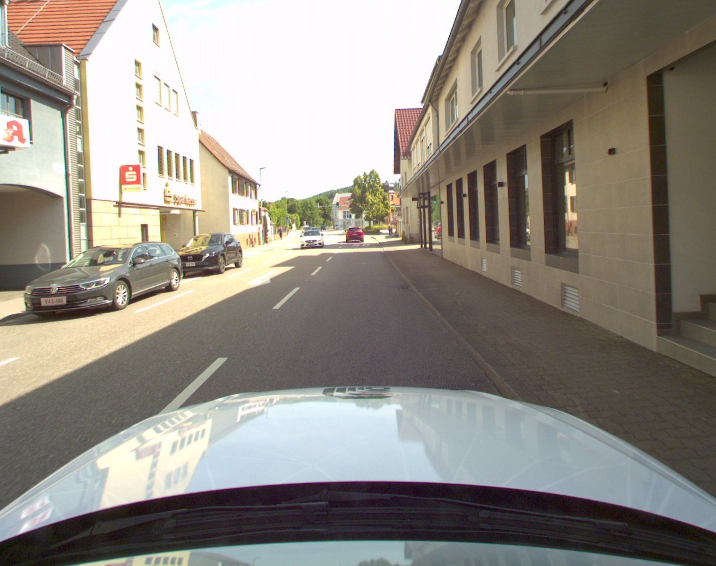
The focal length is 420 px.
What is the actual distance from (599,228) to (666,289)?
98cm

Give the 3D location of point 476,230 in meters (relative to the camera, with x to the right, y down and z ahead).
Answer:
(3.35, -1.50, 11.73)

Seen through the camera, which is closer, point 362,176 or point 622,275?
point 622,275

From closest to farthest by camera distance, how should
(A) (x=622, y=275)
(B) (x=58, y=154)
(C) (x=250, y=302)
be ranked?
(A) (x=622, y=275) < (C) (x=250, y=302) < (B) (x=58, y=154)

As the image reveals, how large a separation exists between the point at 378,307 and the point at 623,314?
419 centimetres

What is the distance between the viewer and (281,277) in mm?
13557

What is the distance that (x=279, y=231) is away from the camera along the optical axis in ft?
186

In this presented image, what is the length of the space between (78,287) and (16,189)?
265 inches

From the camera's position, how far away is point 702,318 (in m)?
3.78

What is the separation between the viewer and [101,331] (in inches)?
271

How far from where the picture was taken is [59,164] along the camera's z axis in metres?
12.9

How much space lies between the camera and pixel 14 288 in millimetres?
13466

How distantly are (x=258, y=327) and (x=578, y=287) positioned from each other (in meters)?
4.77

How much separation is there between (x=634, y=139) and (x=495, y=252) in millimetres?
5428

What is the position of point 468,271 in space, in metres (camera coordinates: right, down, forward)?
(3.19, -0.35, 12.18)

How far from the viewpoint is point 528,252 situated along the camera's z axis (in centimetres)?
790

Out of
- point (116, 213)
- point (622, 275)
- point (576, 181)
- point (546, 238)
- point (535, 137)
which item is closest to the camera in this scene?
point (622, 275)

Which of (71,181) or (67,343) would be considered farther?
(71,181)

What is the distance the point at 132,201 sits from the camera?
17.4 meters

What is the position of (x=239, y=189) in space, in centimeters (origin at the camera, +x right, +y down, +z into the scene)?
(-1049, -824, 3586)

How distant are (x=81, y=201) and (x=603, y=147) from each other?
16.1 m

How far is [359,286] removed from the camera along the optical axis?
11193 millimetres

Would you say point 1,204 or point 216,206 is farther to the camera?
point 216,206
